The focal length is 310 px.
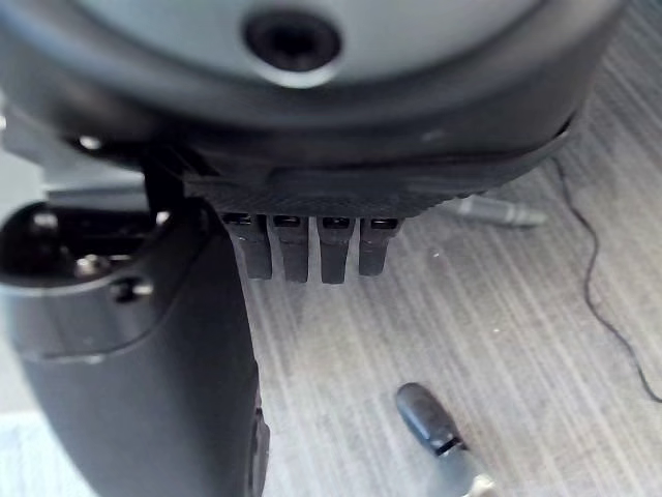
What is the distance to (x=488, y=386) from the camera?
58.9 centimetres

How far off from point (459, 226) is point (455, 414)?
377mm

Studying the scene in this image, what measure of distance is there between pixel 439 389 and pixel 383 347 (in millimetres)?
128

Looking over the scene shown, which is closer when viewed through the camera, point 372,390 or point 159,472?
point 159,472

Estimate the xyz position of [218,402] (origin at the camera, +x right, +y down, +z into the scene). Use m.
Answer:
(-0.025, 0.032, 0.070)

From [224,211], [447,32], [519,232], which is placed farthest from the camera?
[519,232]

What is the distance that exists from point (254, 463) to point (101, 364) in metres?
0.055

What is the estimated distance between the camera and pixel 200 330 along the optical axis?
65mm

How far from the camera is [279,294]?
0.675 meters

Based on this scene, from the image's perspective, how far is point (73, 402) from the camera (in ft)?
0.173

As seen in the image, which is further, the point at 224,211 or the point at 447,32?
the point at 224,211

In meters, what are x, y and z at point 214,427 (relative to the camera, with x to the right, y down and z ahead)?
(-0.026, 0.037, 0.069)

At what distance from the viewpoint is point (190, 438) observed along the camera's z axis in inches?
2.52

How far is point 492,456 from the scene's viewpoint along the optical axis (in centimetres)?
55.6

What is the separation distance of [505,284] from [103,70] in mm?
717

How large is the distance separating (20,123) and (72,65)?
15 mm

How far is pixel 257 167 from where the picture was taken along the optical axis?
0.209 ft

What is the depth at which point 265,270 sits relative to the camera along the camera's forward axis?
0.558 ft

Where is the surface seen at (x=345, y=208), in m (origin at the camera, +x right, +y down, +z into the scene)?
(0.005, -0.015, 0.094)

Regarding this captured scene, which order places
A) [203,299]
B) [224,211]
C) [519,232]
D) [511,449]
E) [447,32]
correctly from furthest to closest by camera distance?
[519,232]
[511,449]
[224,211]
[203,299]
[447,32]

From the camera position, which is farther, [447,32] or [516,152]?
[516,152]

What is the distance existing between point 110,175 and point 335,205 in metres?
0.055

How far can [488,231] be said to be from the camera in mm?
673
